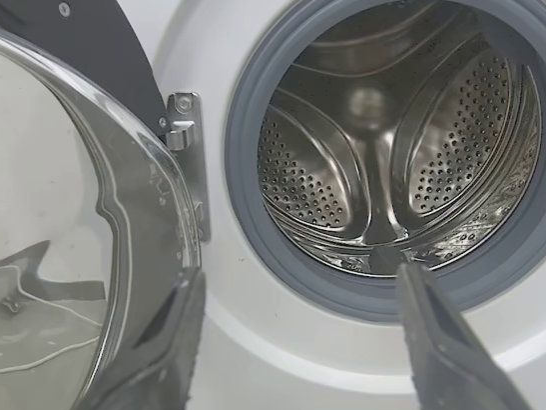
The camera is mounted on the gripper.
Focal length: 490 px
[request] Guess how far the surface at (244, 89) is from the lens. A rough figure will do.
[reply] About 0.45 metres
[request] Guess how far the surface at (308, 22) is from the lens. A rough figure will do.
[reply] About 0.43 metres
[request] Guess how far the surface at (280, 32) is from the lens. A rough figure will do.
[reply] About 0.43 metres
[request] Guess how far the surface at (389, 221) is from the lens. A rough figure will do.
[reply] About 0.90 metres
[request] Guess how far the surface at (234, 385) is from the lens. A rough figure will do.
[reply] About 0.54 metres
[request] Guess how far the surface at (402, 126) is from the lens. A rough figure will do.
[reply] About 0.83 metres
